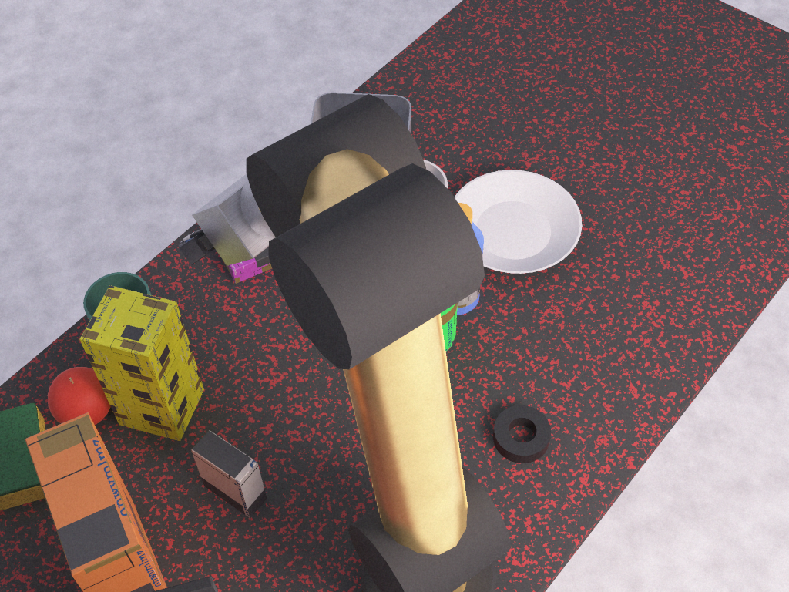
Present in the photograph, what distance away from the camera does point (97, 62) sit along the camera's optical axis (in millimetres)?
2699

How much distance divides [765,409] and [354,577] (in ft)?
3.98

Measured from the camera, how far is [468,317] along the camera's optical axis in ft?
4.42

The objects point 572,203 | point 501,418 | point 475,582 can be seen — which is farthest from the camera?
point 572,203

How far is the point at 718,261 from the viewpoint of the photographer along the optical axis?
138.9 cm

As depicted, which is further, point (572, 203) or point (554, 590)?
point (554, 590)

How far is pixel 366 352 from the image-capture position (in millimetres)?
754

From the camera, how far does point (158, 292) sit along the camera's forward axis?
1376mm

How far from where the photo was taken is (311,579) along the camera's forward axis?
1154 mm

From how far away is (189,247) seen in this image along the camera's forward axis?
104.0 cm

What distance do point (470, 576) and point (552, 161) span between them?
0.67 metres

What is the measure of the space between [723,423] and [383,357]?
1449 mm

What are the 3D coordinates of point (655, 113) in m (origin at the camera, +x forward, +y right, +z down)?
(1.543, 0.371, -0.259)

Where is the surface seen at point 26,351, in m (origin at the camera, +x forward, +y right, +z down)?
(2.205, -0.748, 0.112)

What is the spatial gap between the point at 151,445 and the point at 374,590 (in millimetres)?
322

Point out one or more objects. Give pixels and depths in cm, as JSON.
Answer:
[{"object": "box", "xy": [92, 510], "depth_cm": 98.4}]

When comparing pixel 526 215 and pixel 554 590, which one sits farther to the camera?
pixel 554 590

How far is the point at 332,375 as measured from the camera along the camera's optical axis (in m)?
1.30
